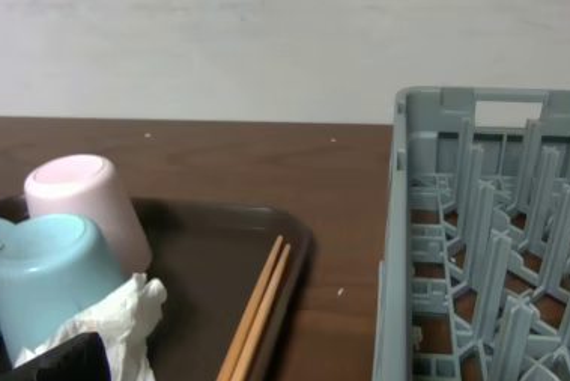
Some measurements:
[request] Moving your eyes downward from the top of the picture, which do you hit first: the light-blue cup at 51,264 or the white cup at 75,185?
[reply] The white cup
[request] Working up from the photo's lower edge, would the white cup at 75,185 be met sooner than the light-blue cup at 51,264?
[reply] No
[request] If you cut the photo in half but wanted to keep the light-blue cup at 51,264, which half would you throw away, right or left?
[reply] Right
